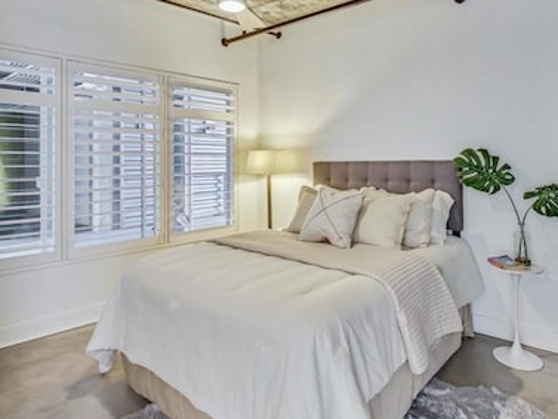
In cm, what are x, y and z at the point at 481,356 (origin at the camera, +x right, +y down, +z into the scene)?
(148, 105, 291)

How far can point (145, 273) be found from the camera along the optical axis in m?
2.35

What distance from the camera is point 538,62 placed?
2845mm

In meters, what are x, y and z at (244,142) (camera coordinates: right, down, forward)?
(-0.41, -0.83, 4.88)

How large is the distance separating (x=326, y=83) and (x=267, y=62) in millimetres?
995

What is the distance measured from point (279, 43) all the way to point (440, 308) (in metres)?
3.53

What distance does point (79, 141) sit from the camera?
3.51 metres

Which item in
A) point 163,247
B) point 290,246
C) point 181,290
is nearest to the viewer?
point 181,290

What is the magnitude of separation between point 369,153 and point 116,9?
276 cm

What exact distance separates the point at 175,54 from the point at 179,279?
284cm

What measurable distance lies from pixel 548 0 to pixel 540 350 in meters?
2.58

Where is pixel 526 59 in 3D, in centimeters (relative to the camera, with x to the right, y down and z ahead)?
(188, -114, 290)

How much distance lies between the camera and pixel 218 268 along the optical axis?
2.31 m

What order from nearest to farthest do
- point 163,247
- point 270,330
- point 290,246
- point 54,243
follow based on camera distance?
point 270,330
point 290,246
point 54,243
point 163,247

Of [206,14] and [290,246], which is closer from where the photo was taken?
[290,246]

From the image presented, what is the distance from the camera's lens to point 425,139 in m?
3.50

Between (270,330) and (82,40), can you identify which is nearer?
(270,330)

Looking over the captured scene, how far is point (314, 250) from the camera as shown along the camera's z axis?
8.96 ft

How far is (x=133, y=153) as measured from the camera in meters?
3.84

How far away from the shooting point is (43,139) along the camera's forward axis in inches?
131

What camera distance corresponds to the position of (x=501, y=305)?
318 cm

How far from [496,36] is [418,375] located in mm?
2621
